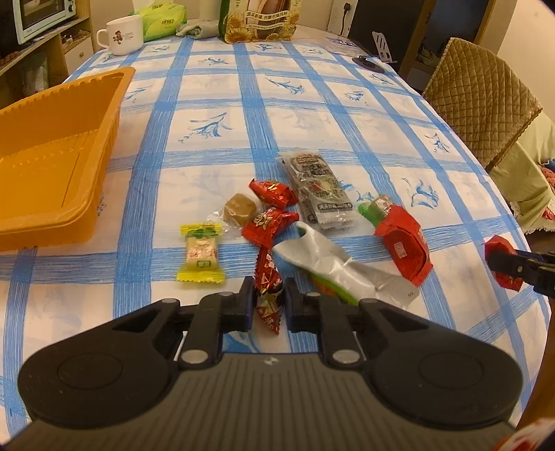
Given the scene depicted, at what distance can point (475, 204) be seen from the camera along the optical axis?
276mm

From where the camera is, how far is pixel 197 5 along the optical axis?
87.0cm

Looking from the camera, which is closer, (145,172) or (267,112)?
(145,172)

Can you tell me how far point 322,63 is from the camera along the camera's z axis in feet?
1.519

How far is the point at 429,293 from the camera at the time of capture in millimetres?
189

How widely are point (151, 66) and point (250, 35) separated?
0.251 m

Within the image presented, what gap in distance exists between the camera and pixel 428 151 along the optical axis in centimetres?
32.7

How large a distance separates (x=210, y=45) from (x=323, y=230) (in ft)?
1.613

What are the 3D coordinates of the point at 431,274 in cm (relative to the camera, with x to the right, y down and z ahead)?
(14.8, 5.0, 20.1)

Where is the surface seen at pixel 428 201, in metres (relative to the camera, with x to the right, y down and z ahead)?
(0.181, -0.021, 0.258)

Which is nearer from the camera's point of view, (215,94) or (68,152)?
(68,152)

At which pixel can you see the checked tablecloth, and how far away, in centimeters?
(215, 145), 25.6 centimeters

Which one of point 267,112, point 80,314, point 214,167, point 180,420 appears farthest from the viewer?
point 267,112

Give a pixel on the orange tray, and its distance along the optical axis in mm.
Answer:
(52,166), 209 mm

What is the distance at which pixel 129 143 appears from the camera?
0.243m

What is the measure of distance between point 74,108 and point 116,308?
24.2 cm

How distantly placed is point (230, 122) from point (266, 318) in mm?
225

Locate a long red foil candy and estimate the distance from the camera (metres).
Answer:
[268,283], 0.140 metres

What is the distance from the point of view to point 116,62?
0.392 m

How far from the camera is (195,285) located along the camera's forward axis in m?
0.169
